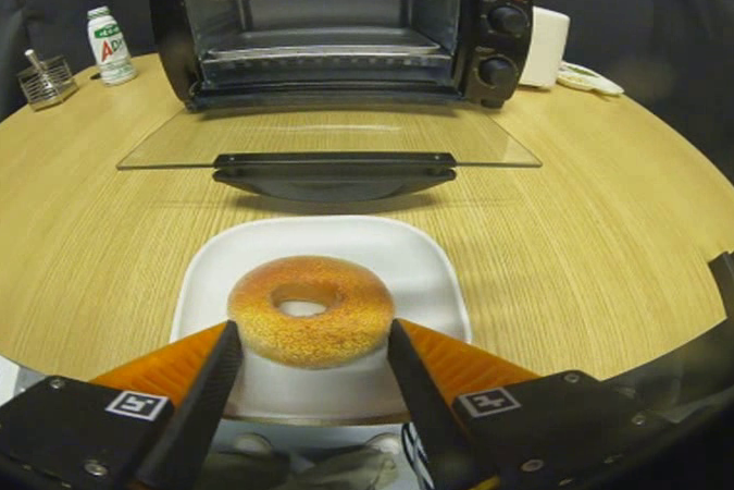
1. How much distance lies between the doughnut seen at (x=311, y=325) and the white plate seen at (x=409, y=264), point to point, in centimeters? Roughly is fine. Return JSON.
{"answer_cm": 7}
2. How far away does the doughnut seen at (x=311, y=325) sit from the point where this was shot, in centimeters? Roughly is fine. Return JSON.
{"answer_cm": 14}
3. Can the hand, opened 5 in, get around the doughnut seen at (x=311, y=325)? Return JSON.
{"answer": true}
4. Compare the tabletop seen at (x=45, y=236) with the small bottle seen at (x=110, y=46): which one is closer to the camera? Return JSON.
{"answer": "tabletop"}
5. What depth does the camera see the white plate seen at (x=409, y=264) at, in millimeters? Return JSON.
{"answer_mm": 188}
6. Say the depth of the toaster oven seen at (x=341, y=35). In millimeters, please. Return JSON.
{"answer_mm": 391}
